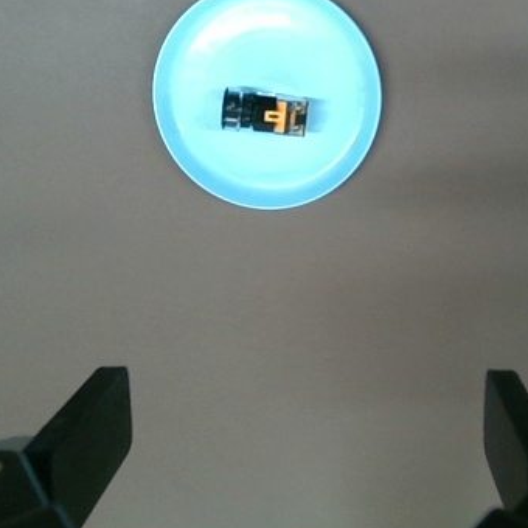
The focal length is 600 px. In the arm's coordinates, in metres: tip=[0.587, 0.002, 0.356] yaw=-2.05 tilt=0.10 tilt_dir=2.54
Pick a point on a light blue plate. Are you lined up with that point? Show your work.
Light blue plate: at (269, 36)
Going straight down, the gripper lands at: (338, 170)
Gap right in the picture ≈ -0.053 m
Gap up in the picture ≈ 0.111 m
Picture right, in the arm's axes = (cos(yaw), sin(yaw)) = (cos(-2.05), sin(-2.05)) = (-0.461, -0.887)
Picture up, in the arm's axes = (-sin(yaw), cos(yaw)) = (0.887, -0.461)
Move = gap right · picture right + gap up · picture up = -0.053 · (-0.461, -0.887) + 0.111 · (0.887, -0.461) = (0.123, -0.004) m
Target = tip + move = (0.587, 0.002) + (0.123, -0.004) = (0.710, -0.002) m
Distance to move = √(0.123² + (-0.004)²) = 0.123 m
Lined up (within 0.02 m)? 0.123 ≥ 0.02, so no
